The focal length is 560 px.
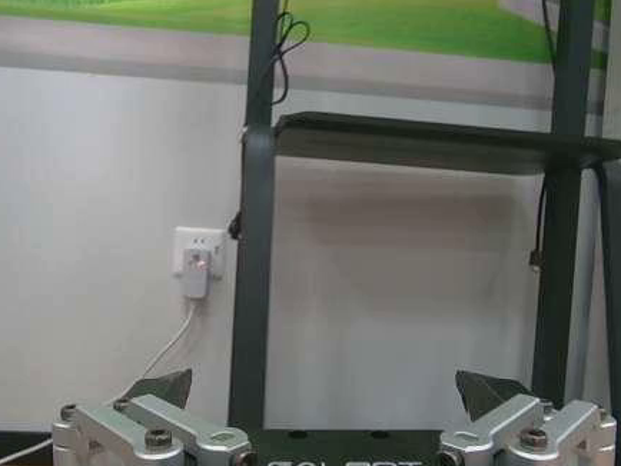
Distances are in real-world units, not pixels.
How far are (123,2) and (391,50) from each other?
475mm

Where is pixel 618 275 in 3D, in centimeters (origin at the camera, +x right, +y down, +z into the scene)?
(43.6, 6.0, 79.7)

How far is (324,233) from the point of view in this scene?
1014mm

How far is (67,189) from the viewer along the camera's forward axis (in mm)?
960

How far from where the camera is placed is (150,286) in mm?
978

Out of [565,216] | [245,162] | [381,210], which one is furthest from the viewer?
[381,210]

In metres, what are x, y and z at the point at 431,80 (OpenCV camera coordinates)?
(0.219, -0.276, 1.031)

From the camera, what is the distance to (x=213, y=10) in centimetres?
98.5

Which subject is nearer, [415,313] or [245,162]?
[245,162]

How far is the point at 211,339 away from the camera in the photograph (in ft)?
3.255

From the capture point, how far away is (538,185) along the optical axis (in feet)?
3.490

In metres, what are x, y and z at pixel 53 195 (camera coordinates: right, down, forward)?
(-0.443, -0.065, 0.957)

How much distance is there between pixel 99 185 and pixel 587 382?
3.073 ft

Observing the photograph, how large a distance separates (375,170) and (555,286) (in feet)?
1.199

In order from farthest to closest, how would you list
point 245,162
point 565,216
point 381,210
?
point 381,210 > point 565,216 > point 245,162

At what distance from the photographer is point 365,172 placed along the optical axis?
101.9cm

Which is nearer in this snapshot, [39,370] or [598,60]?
[39,370]

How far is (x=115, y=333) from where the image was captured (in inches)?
38.27

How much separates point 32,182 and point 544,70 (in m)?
0.943

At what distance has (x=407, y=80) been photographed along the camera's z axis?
1.026 meters

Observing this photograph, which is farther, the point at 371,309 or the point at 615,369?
the point at 371,309

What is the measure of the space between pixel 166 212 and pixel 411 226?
1.445 feet

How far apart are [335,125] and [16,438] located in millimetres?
769
